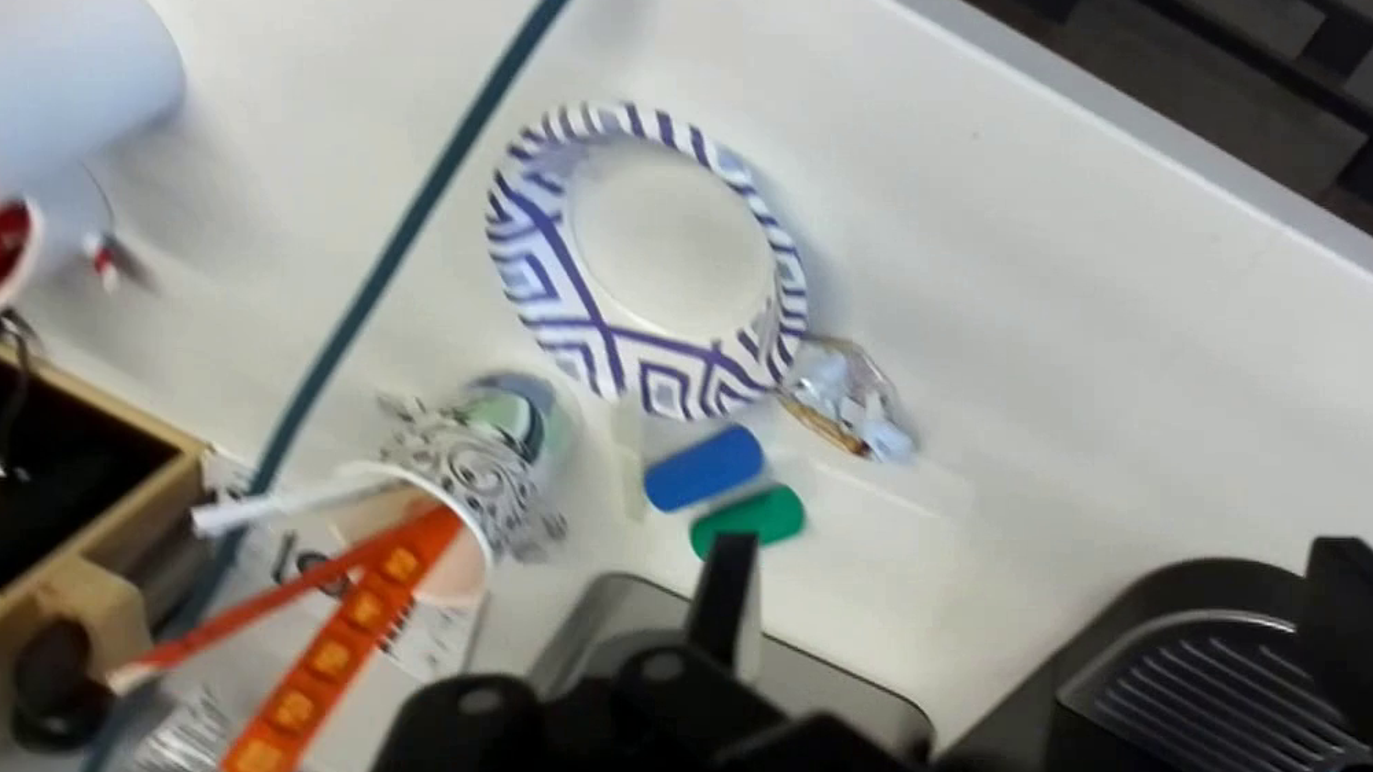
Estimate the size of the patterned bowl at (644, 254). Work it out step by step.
Physical span ≈ 14.4 cm
Edges: (552, 111), (738, 408)
Span in the image = √((738 - 552)² + (408 - 111)²) = 350 px
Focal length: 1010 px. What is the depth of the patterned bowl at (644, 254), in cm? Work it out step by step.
Distance from the camera = focal length × physical span / span in the image = 1010 × 14.4 / 350 = 41.6 cm
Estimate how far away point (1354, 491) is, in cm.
42.8
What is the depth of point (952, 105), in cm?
37.0
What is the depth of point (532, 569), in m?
0.58
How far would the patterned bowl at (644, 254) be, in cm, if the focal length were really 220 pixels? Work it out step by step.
Distance from the camera = focal length × physical span / span in the image = 220 × 14.4 / 350 = 9.1 cm
